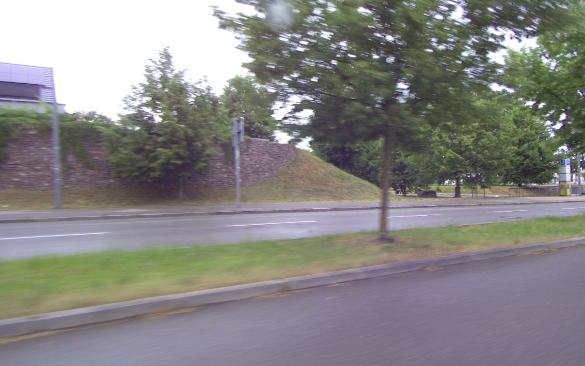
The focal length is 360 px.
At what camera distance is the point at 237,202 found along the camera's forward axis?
15717 millimetres

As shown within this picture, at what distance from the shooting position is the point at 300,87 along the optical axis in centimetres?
654

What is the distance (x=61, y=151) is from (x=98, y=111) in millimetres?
2560

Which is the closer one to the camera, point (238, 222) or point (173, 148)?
point (238, 222)

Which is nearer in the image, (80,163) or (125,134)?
(125,134)

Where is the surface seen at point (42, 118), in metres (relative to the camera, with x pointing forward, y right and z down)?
(16.56, -11.08, -2.74)

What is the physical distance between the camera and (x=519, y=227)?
962 centimetres

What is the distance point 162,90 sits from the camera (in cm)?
1672

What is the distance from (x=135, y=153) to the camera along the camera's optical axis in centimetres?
1615

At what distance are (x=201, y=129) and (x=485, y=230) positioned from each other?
12.4 m

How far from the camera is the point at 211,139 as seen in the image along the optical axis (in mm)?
16893

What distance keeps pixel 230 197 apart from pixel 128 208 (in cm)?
648

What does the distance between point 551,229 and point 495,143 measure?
19.7 m

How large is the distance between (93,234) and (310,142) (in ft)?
18.0

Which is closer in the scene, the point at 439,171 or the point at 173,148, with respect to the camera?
the point at 173,148

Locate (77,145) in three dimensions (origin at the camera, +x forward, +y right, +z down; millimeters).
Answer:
(17131, -9878, -1667)

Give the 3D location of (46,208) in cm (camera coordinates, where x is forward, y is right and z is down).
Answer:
(1367, -895, 87)

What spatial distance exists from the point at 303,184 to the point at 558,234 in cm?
1483

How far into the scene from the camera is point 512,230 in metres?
9.03

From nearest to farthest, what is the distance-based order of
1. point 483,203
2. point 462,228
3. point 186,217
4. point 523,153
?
1. point 462,228
2. point 186,217
3. point 483,203
4. point 523,153

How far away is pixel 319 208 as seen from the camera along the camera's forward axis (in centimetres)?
1583

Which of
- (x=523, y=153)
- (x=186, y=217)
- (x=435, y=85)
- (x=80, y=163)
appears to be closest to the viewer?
(x=435, y=85)

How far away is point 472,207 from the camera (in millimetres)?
17402
